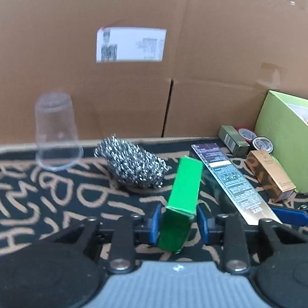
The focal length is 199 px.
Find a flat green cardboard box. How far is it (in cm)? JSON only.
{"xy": [184, 191], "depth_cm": 13.3}
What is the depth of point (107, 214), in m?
0.17
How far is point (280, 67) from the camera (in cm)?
27.8
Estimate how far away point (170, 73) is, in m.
0.23
